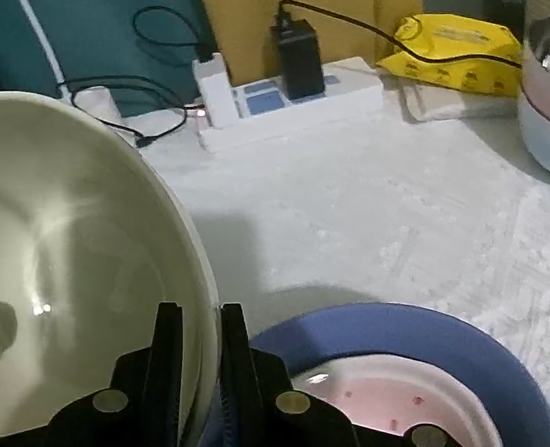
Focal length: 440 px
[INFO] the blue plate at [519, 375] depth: 6.2 in
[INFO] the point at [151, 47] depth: 16.9 in
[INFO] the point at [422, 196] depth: 13.4 in
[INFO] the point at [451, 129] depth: 15.2 in
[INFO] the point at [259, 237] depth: 13.5 in
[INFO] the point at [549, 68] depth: 11.4 in
